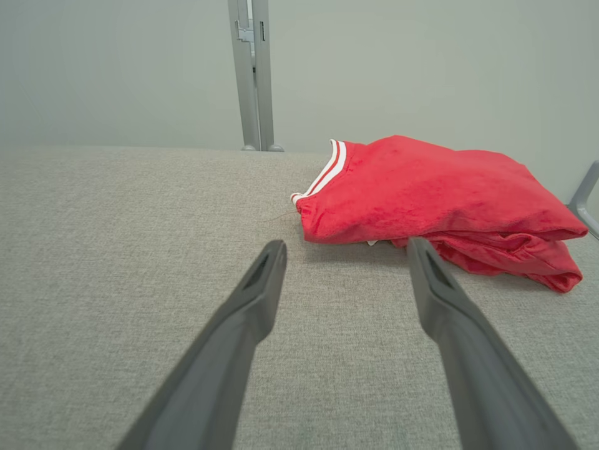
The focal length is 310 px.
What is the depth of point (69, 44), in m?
0.528
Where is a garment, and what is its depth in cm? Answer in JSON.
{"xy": [398, 188], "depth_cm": 23.9}
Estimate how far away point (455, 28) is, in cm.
60.6
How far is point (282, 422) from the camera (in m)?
0.158
